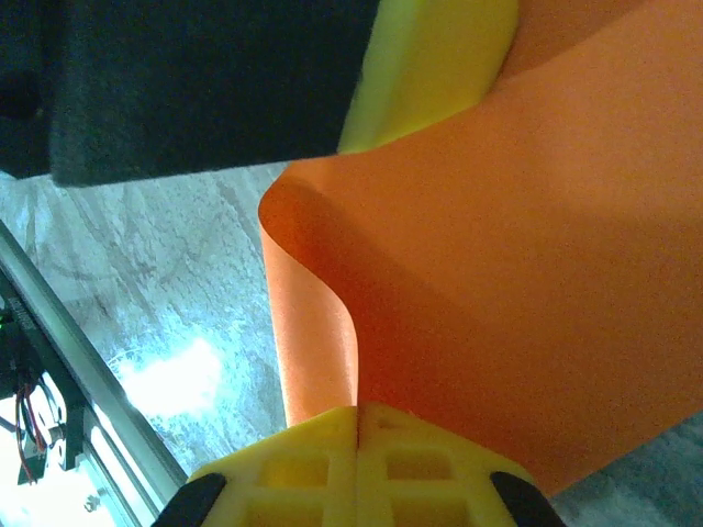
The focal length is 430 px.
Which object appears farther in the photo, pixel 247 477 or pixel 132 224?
pixel 132 224

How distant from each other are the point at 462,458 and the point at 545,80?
0.210 ft

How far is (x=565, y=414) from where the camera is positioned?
0.077 metres

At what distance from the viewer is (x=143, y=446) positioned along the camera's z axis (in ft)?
0.763

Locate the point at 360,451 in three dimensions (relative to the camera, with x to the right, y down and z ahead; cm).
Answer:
(0.1, 3.1, 7.0)

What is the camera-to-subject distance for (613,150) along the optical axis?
67 mm

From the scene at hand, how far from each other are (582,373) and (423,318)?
0.105 ft

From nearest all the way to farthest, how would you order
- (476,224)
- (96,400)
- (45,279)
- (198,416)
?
(476,224)
(198,416)
(96,400)
(45,279)

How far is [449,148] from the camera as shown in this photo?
8.3 cm

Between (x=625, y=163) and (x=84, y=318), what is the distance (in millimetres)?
267

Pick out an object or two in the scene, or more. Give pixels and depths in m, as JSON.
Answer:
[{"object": "sheet", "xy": [527, 275], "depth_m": 0.078}]

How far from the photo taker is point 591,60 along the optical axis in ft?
0.223

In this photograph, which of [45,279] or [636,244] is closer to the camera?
[636,244]

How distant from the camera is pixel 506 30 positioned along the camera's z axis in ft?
0.228

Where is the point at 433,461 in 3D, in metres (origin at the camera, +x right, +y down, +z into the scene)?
(0.013, 0.033, 0.071)

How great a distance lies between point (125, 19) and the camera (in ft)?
0.140

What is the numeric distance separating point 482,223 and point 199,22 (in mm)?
58

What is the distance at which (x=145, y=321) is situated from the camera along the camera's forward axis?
19.0 cm
